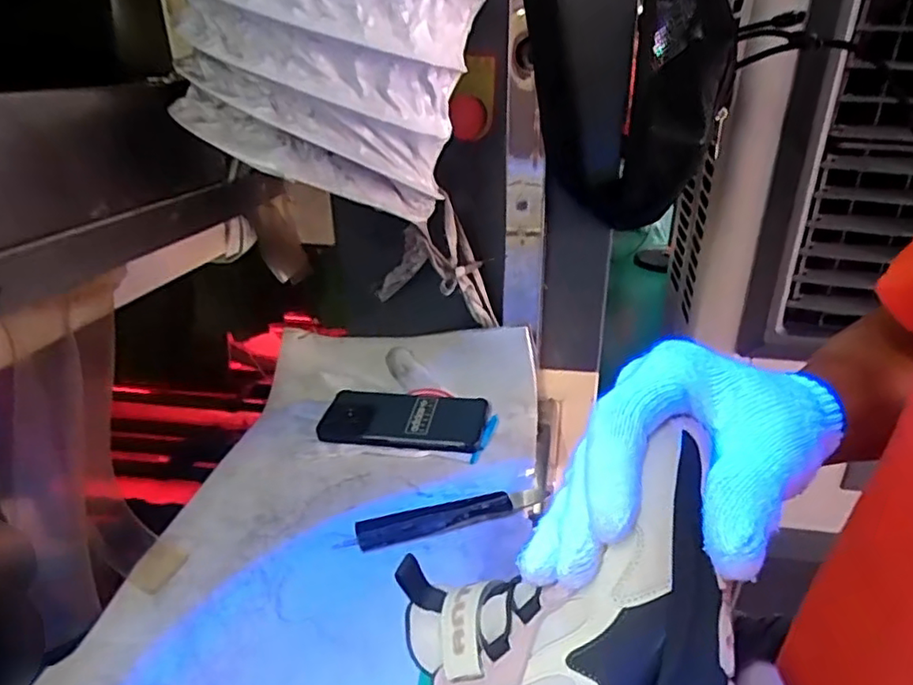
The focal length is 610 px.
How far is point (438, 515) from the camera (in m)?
0.509
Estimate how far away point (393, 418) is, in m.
0.625
